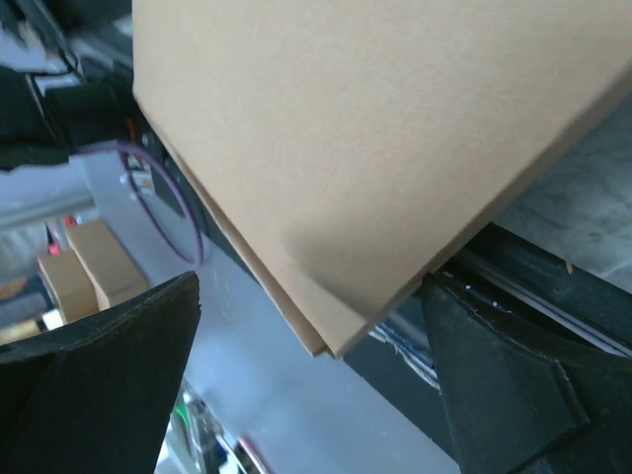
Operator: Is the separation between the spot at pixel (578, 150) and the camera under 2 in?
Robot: No.
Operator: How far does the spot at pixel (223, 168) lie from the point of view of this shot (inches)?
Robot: ~7.4 in.
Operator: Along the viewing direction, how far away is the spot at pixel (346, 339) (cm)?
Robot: ~17.0 cm.
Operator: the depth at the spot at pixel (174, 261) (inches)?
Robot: ~18.9 in.
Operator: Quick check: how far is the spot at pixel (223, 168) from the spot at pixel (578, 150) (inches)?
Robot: ~5.8 in.
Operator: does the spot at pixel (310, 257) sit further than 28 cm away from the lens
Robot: No.
